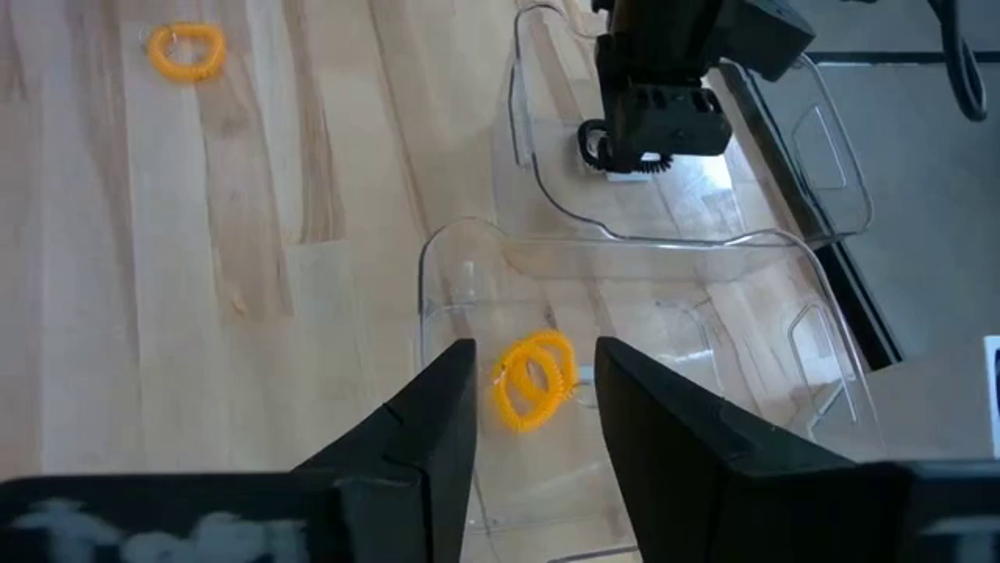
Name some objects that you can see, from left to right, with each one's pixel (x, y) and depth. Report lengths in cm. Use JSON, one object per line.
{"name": "yellow spiral wristband", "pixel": [163, 36], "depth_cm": 37.5}
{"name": "clear plastic bin", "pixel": [542, 186], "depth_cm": 41.7}
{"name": "yellow spiral wristband", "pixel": [553, 354], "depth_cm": 35.2}
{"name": "clear plastic bin", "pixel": [752, 319], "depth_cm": 42.2}

